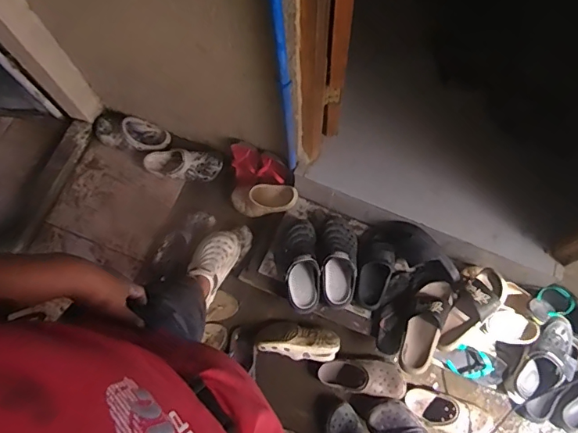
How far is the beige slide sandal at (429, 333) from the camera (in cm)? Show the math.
Edge pixels: (439, 280), (407, 373)
Physical span ≈ 30.1 cm
Span in pixels = sqrt((439 - 407)^2 + (373 - 280)^2) = 98 px
Focal length ≈ 470 px
Distance = focal length * physical span / span in pixels = 470 * 30.1 / 98 = 144.4 cm
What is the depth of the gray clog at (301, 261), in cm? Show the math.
Edge pixels: (298, 220), (304, 313)
Physical span ≈ 30.5 cm
Span in pixels = sqrt((304 - 298)^2 + (313 - 220)^2) = 93 px
Distance = focal length * physical span / span in pixels = 470 * 30.5 / 93 = 154.1 cm
